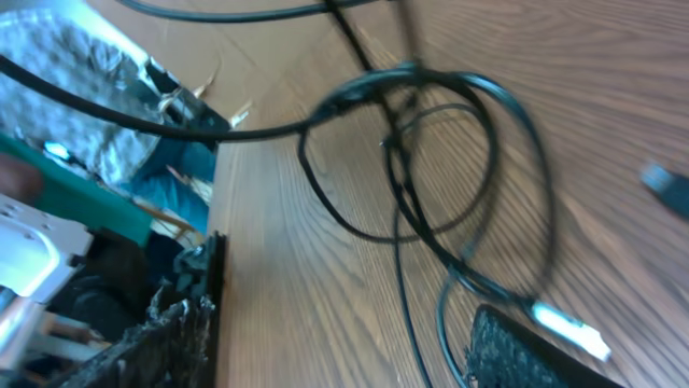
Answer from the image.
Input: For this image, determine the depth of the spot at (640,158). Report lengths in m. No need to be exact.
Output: I'd say 0.21 metres.
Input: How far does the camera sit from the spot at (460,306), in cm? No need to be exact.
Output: It's roughly 24 centimetres from the lens.
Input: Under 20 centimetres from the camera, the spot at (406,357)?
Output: No
